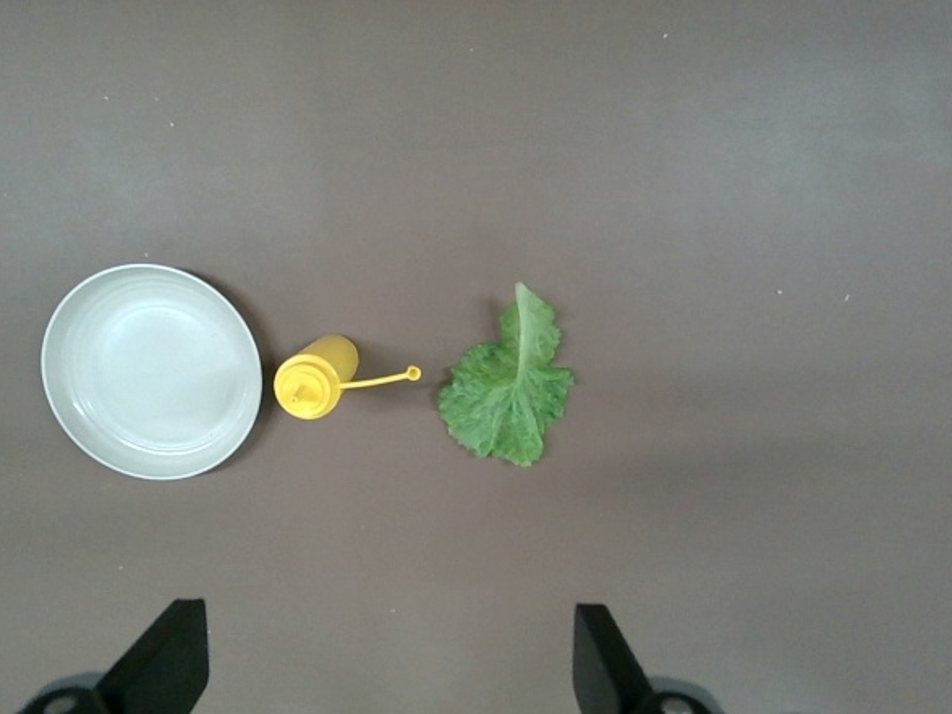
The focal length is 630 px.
Only counting the approach direction, the yellow squeeze bottle is forward of the fingertip plane by 0.279 m.
The axial distance from the jaws to the green lettuce leaf is 0.413 m.
For alignment with the green lettuce leaf, the direction of travel is right.
Pointing the TCP at the yellow squeeze bottle means moving it in the image up.
Looking through the wrist camera, the vertical separation between the gripper's forward line and the green lettuce leaf is 0.014 m up.
